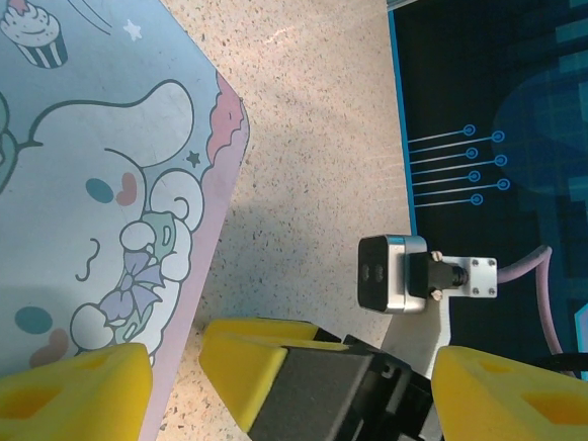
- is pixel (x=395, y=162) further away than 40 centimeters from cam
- Yes
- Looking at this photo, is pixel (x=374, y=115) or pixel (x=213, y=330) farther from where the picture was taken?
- Pixel (x=374, y=115), I'd say.
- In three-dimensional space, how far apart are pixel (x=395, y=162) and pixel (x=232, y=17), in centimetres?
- That's roughly 35.6 centimeters.
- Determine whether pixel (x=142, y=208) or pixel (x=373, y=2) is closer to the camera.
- Pretty sure it's pixel (x=142, y=208).
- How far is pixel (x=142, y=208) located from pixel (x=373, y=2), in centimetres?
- Looks like 57.7 centimeters.
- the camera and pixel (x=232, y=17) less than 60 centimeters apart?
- Yes
